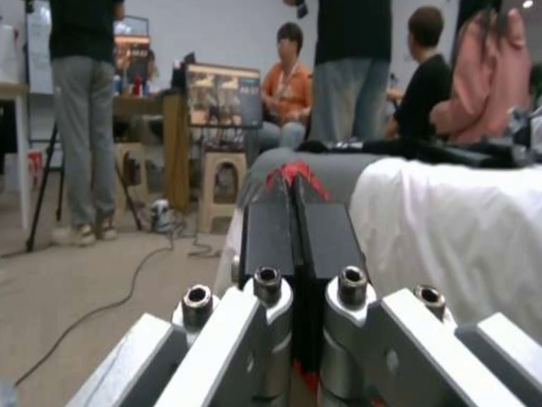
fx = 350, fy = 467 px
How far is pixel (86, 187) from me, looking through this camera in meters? 2.02 m.
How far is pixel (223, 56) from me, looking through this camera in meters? 4.70 m.
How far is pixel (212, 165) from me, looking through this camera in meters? 2.33 m.
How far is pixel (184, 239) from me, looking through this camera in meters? 2.22 m.
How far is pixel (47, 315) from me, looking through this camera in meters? 1.35 m.
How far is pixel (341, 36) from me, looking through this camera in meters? 1.42 m.
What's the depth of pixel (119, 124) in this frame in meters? 3.26 m.
